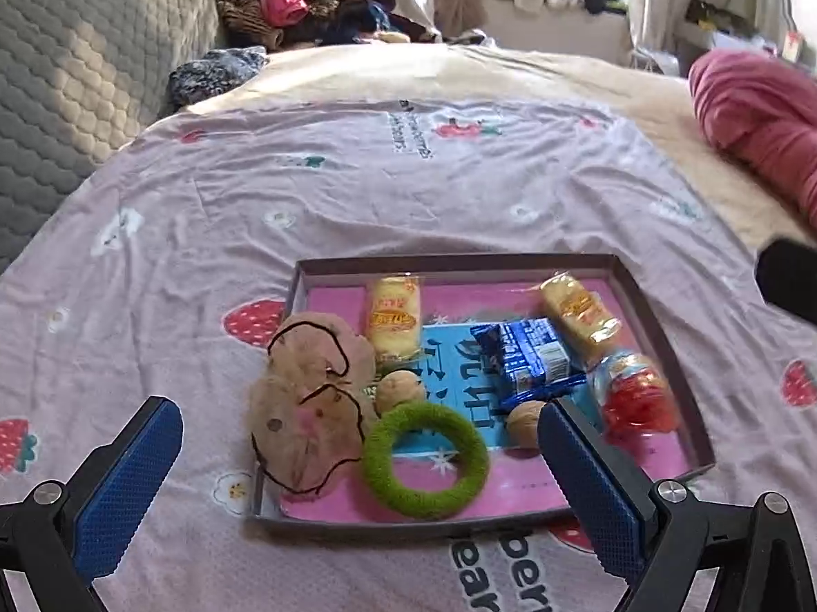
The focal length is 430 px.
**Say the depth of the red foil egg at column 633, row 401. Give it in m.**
Roughly 0.225 m.

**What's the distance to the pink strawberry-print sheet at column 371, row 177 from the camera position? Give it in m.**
0.525 m, roughly.

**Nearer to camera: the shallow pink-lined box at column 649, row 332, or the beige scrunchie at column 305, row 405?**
Pretty sure it's the beige scrunchie.

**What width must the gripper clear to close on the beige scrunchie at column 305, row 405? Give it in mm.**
Somewhere near 73 mm.

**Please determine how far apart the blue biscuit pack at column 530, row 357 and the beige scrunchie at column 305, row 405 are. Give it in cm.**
approx 16.1 cm

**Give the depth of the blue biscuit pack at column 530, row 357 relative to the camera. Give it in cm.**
Around 28.6 cm.

